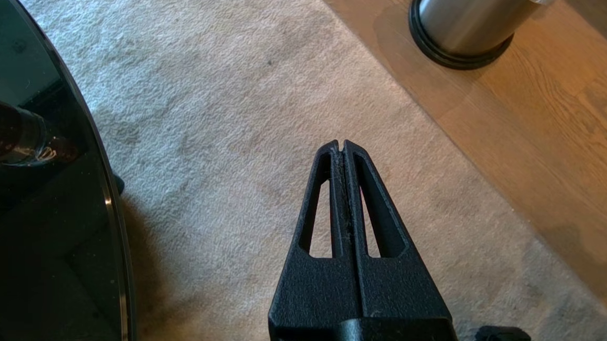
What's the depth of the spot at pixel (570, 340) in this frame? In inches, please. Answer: The range from the camera to the spot at pixel (570, 340) is 24.6 in.
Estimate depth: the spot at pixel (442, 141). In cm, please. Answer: The distance from the camera to the spot at pixel (442, 141) is 70.3 cm.
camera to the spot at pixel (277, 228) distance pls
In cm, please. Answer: Along the camera's viewing axis, the spot at pixel (277, 228) is 67.6 cm out.
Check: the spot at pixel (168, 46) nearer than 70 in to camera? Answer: yes
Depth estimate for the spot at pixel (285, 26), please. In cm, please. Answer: Along the camera's viewing axis, the spot at pixel (285, 26) is 75.2 cm out.
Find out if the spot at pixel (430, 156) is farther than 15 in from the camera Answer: yes
